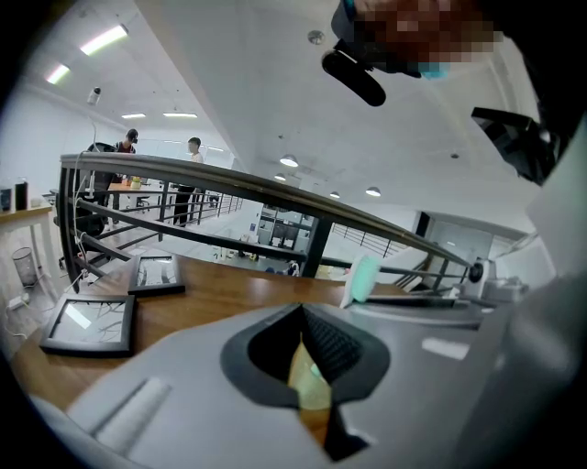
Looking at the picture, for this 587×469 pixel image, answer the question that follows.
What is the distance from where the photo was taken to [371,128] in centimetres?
250.0

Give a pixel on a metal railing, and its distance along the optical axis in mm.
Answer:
(276, 188), 414 mm

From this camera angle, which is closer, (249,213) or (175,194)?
(175,194)

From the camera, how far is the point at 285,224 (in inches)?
257.51

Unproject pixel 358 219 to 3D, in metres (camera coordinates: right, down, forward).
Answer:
(0.234, -0.057, 0.502)

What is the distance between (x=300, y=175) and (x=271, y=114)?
3.221 m

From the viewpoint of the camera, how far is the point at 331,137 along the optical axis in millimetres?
3253

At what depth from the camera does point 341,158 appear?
4.135m

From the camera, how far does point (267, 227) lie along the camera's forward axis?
648.1 cm

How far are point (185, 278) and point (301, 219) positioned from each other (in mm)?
6465

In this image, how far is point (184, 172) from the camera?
0.330m

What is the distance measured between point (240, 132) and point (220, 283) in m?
3.631

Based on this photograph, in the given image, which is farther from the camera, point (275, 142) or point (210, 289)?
point (275, 142)

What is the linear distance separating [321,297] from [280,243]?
633.8 centimetres

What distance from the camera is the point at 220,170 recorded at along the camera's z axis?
36.3 cm

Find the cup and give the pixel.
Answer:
(307, 386)

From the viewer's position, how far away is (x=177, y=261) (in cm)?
30.0

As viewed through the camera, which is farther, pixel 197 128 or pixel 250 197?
pixel 197 128

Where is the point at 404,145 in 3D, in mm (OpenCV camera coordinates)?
(2673, -2232, 2585)
